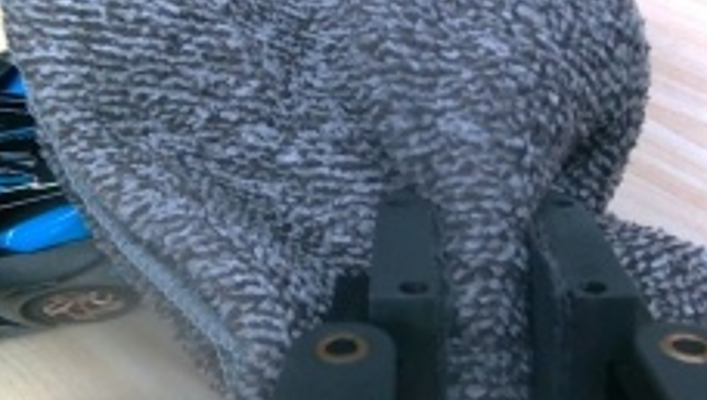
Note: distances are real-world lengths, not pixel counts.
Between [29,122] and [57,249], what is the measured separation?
0.032 metres

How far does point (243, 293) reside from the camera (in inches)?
3.55

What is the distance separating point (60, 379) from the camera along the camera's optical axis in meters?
0.160

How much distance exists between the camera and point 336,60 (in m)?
0.110

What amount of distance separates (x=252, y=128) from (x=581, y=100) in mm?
51

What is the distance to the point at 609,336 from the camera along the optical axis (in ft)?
0.235

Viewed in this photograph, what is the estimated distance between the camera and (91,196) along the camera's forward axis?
0.099 m

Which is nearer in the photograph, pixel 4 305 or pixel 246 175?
pixel 246 175

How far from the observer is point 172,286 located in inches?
3.79

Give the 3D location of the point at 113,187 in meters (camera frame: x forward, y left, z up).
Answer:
(0.097, 0.033, 0.002)

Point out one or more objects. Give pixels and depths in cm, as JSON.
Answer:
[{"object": "grey terry cloth", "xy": [348, 94], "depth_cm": 10.6}]

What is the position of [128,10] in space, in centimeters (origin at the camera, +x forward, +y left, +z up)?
(10.2, 3.3, 2.8)

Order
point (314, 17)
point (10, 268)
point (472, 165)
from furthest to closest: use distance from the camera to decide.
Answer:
1. point (10, 268)
2. point (314, 17)
3. point (472, 165)

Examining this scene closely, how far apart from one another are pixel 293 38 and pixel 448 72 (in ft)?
0.096

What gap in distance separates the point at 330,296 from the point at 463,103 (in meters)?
0.033

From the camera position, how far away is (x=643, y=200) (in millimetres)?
170

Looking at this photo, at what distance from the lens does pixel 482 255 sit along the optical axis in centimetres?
8.9

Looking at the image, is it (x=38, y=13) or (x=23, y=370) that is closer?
(x=38, y=13)
